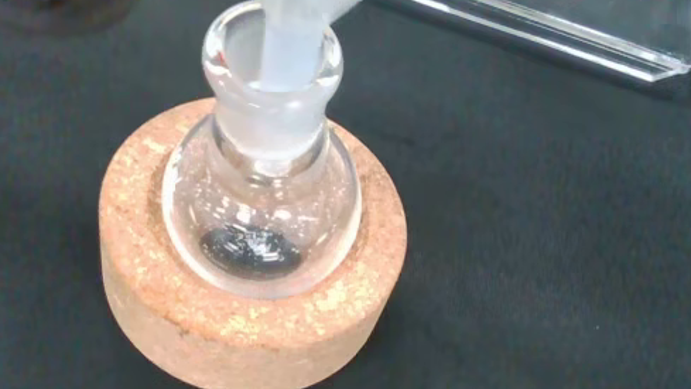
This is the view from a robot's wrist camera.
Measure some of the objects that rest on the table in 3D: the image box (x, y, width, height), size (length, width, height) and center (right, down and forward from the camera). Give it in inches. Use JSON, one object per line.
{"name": "clear glass object", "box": [163, 1, 199, 297], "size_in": [1.8, 1.2, 3.4], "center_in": [-0.8, 0.1, 8.1]}

